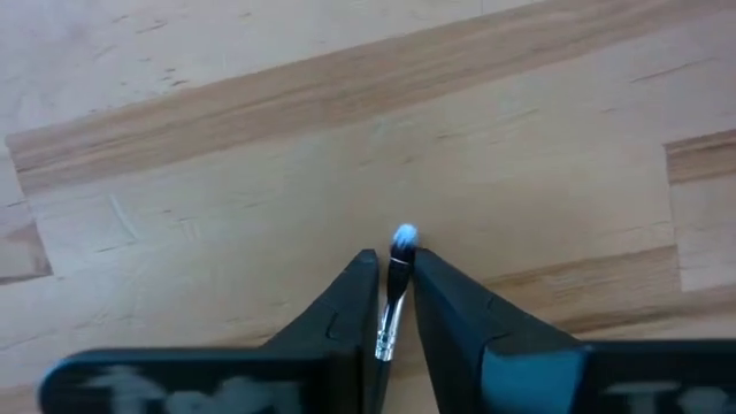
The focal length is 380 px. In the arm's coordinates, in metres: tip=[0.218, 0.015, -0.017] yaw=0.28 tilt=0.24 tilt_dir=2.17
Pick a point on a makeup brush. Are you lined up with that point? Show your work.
Makeup brush: pixel (405, 243)
Spot straight below the gripper: (401, 266)
Error right in the image ≈ 0.001 m
Error up in the image ≈ 0.008 m
Image right, in the arm's axes = (cos(yaw), sin(yaw)) = (cos(0.28), sin(0.28)) = (0.961, 0.276)
Image up, in the arm's axes = (-sin(yaw), cos(yaw)) = (-0.276, 0.961)
Move = error right × image right + error up × image up = 0.001 × (0.961, 0.276) + 0.008 × (-0.276, 0.961) = (-0.001, 0.008) m
Goal = tip + move = (0.218, 0.015) + (-0.001, 0.008) = (0.217, 0.023) m
Distance to move = √((-0.001)² + 0.008²) = 0.008 m
Lined up (within 0.02 m)? 0.008 < 0.02, so yes
